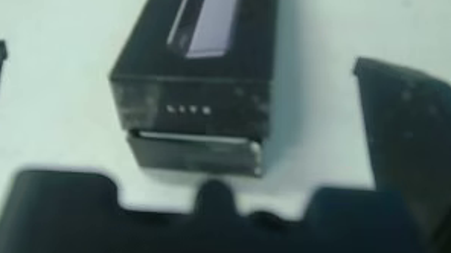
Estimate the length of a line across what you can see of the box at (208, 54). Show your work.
True size ≈ 5.3 cm
Edges: (122, 49), (273, 58)
Size in the image = sqrt((273 - 122)^2 + (58 - 49)^2) = 151 px
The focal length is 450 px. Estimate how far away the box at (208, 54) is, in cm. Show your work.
Depth = focal length * true size / size in the image = 450 * 5.3 / 151 = 15.8 cm
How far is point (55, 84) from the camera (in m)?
0.216
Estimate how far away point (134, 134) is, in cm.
16.4
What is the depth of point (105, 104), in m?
0.204
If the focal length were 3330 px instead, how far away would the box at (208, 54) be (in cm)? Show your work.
Depth = focal length * true size / size in the image = 3330 * 5.3 / 151 = 116.9 cm
